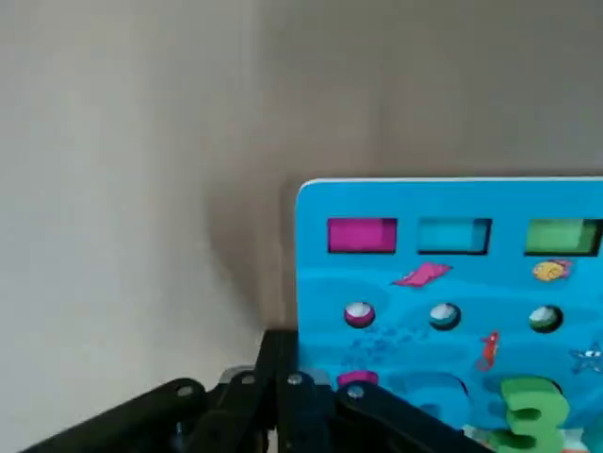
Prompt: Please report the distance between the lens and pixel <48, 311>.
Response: Close to 0.163 m.

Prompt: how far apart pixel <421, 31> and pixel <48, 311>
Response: It comes to 0.188 m.

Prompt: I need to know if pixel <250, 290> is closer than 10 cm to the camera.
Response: nope

